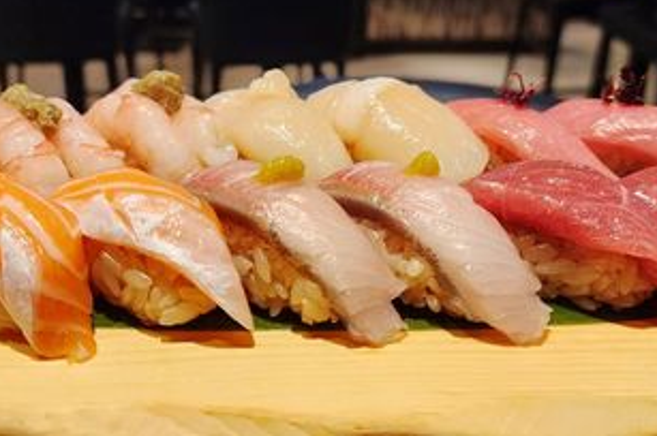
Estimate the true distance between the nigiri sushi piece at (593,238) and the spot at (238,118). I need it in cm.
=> 9.9 centimetres
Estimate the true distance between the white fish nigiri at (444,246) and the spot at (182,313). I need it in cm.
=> 6.3 centimetres
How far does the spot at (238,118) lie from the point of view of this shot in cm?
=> 37.9 centimetres
